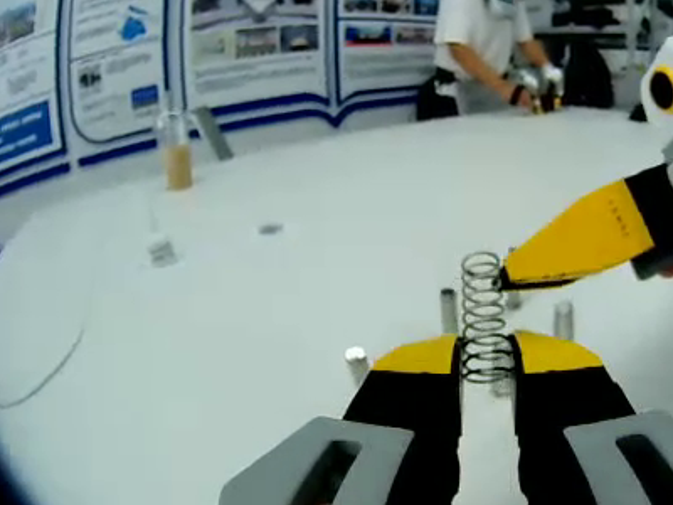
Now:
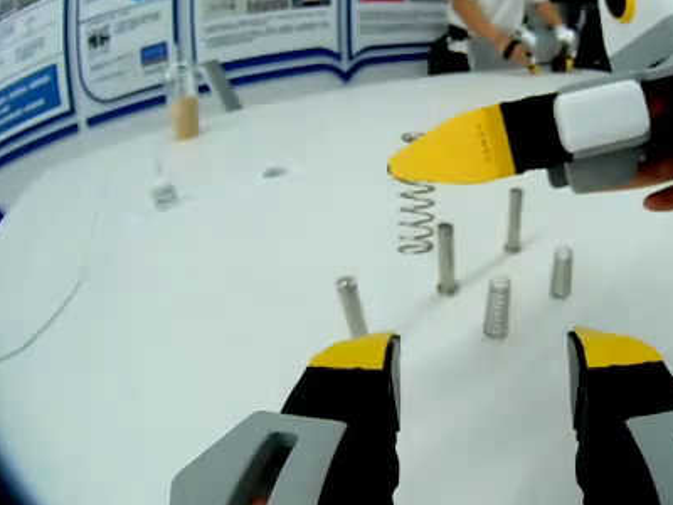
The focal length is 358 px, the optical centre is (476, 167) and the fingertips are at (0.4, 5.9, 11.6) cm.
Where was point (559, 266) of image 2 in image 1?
[560, 320]
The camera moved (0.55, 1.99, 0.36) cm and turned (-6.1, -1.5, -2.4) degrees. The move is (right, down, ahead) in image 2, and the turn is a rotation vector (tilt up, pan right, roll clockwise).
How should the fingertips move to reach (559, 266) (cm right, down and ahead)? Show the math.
In image 1: (560, 320)
Lens distortion: too large to triangulate
Estimated depth ≈ 27.4 cm
Right of the camera ≈ 6.7 cm
Down from the camera ≈ 8.0 cm
From the fingertips = (right, down, depth) − fingertips = (6.7, 8.0, 27.4) − (0.4, 5.9, 11.6) = (6.3, 2.1, 15.8) cm
Between the fingers? no
